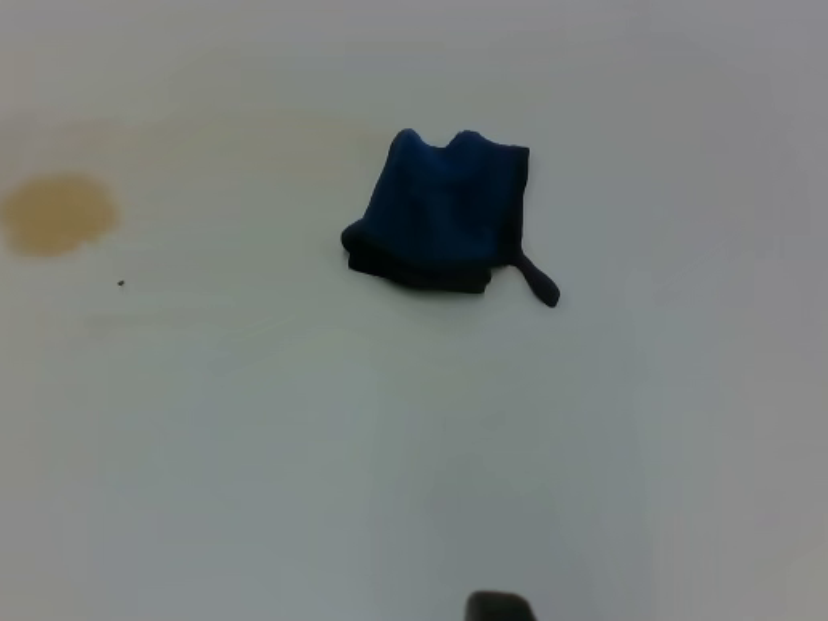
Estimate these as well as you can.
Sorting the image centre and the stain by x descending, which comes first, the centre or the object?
the centre
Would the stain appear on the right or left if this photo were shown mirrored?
right
